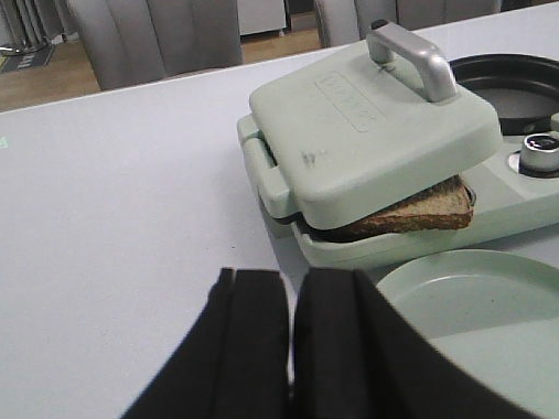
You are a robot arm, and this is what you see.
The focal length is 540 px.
Question: What's the straight distance from the spot at pixel [416, 406] over to the spot at pixel [490, 211], in inches?
Answer: Approximately 14.9 in.

Question: How much distance lies between the spot at pixel [325, 410] and the spot at pixel [523, 272], point to point, in inches?
Answer: Approximately 15.2 in.

Question: Estimate depth: the spot at pixel [513, 132]. Give it in inches.
Answer: Approximately 19.5 in.

Question: More than 2.3 in between the camera and the spot at pixel [265, 300]?
Answer: Yep.

